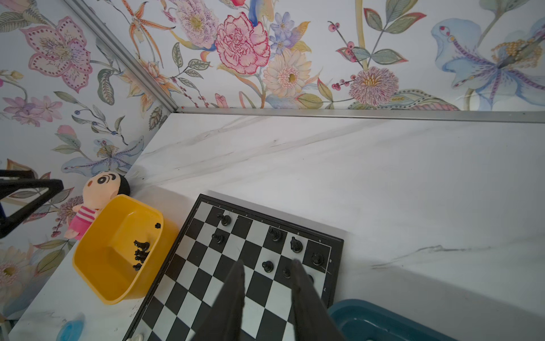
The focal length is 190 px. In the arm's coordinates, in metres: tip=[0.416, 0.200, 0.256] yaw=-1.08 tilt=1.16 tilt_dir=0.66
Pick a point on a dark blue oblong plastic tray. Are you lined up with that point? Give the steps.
Dark blue oblong plastic tray: pixel (364, 321)
Spot straight below the gripper: (324, 301)
Offset right in the picture: about 0.046 m
Offset up in the picture: about -0.021 m
Picture right, in the arm's axes = (cos(yaw), sin(yaw)) = (cos(-1.08), sin(-1.08)) = (0.471, -0.882)
Picture up, in the arm's axes = (-sin(yaw), cos(yaw)) = (0.882, 0.471)
Move = offset right * picture right + offset up * picture up = 0.046 * (0.471, -0.882) + (-0.021) * (0.882, 0.471) = (0.003, -0.050) m
Goal = tip + move = (0.416, 0.200) + (0.003, -0.050) = (0.419, 0.150) m
Length of the move = sqrt(0.003^2 + (-0.050)^2) = 0.050 m
Lined up (within 0.02 m)? 0.050 >= 0.02, so no
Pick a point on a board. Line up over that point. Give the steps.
Board: pixel (186, 287)
Spot straight below the gripper: (324, 301)
Offset right in the picture: about -0.234 m
Offset up in the picture: about 0.026 m
Picture right, in the arm's axes = (cos(yaw), sin(yaw)) = (cos(-1.08), sin(-1.08)) = (0.471, -0.882)
Picture up, in the arm's axes = (-sin(yaw), cos(yaw)) = (0.882, 0.471)
Move = offset right * picture right + offset up * picture up = -0.234 * (0.471, -0.882) + 0.026 * (0.882, 0.471) = (-0.087, 0.219) m
Goal = tip + move = (0.416, 0.200) + (-0.087, 0.219) = (0.329, 0.419) m
Length of the move = sqrt((-0.087)^2 + 0.219^2) = 0.236 m
Lined up to begin with (within 0.02 m)? 0.236 >= 0.02, so no
